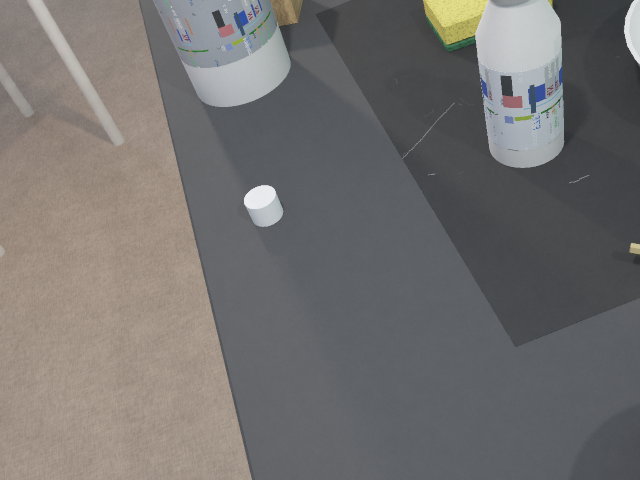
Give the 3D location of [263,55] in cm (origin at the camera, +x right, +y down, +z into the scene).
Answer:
(-4.6, -15.1, 59.1)

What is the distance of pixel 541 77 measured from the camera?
42.3 cm

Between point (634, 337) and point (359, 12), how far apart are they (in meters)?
0.407

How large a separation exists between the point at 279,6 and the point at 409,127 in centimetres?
21.5

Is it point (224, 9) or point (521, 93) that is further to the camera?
point (224, 9)

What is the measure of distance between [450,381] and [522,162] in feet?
0.542

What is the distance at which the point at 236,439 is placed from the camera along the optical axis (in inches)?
43.14

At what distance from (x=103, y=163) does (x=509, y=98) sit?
1.403 meters

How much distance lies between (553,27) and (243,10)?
0.819 feet

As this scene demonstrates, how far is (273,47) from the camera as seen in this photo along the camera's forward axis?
598 millimetres

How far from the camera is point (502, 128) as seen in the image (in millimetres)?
456

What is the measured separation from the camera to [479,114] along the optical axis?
521 mm

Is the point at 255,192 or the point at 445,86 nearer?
the point at 255,192

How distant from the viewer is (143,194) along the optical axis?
156.9 centimetres

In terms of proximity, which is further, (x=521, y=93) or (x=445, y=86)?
(x=445, y=86)

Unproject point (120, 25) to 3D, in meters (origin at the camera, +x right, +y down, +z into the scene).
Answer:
(-0.596, -0.640, 2.159)

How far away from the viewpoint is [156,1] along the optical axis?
1.837ft

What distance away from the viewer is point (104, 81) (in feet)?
6.409

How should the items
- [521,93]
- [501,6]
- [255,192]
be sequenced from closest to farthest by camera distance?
1. [501,6]
2. [521,93]
3. [255,192]

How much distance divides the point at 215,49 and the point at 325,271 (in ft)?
0.730

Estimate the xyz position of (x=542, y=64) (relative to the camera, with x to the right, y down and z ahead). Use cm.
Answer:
(12.8, -10.1, 41.7)

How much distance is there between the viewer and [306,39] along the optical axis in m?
0.654

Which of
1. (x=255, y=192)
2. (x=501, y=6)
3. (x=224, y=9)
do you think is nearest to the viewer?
(x=501, y=6)
